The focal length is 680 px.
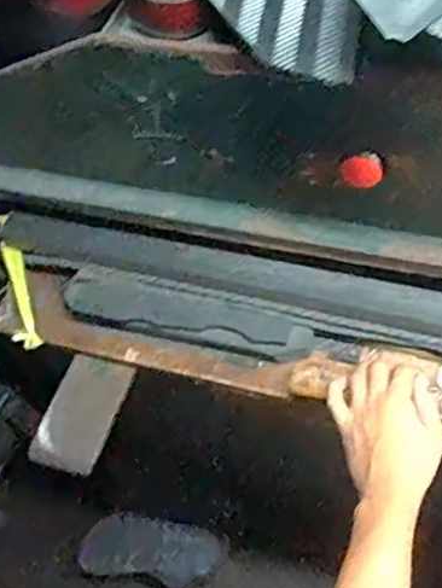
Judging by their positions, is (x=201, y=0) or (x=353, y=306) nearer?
(x=201, y=0)

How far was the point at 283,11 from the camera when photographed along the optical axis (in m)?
0.536

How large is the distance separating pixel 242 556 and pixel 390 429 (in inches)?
39.21

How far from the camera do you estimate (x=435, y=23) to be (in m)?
0.405

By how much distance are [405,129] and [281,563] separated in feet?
3.917

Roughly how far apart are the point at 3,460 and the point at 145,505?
1.054ft

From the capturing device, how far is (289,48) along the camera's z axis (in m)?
0.514

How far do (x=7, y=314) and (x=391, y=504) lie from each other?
0.514m

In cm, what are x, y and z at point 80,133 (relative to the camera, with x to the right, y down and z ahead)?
(-15.1, -17.5, 75.4)

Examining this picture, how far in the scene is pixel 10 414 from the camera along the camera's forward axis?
1.536m

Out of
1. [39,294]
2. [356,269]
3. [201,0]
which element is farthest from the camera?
[39,294]

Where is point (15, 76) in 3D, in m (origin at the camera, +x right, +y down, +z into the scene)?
(-0.213, -0.228, 0.729)

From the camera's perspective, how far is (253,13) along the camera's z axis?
53.5 cm

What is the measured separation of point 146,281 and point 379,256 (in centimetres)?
27.8

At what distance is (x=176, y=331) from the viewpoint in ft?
2.611

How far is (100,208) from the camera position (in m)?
0.807

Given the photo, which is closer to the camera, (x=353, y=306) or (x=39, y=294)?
(x=353, y=306)

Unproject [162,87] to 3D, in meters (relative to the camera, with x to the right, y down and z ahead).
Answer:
(-0.055, -0.200, 0.659)

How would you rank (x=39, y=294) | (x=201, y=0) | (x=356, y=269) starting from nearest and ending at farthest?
1. (x=201, y=0)
2. (x=356, y=269)
3. (x=39, y=294)

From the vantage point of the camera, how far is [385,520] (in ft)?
1.899

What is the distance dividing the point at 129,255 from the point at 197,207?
0.388 ft

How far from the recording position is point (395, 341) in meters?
0.723
